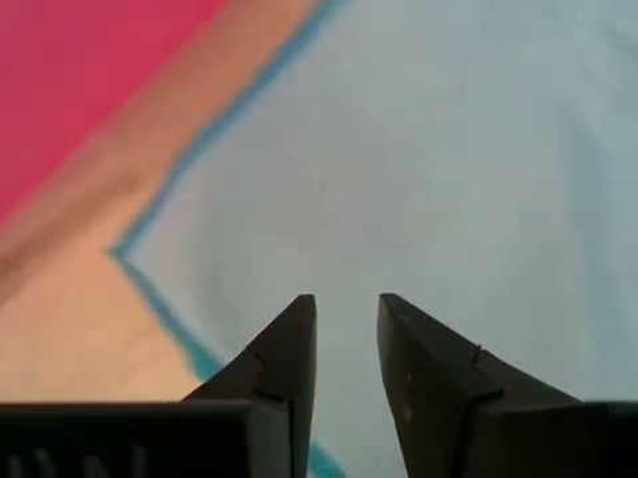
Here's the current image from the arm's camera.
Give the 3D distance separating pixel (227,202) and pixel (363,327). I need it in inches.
Pixel (363,327) lies at a distance from pixel (227,202) of about 2.7 inches.

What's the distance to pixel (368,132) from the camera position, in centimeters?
Pixel (368,132) appears at a camera distance of 16.1 centimeters.

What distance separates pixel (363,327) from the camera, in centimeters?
The distance between the lens and pixel (363,327) is 15.3 centimeters.

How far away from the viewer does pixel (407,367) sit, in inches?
Along the camera's viewing axis, pixel (407,367) is 3.1 inches out.

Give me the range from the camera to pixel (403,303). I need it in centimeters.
Pixel (403,303) lies at roughly 9.7 centimeters from the camera.

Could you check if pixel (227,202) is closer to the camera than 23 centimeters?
yes

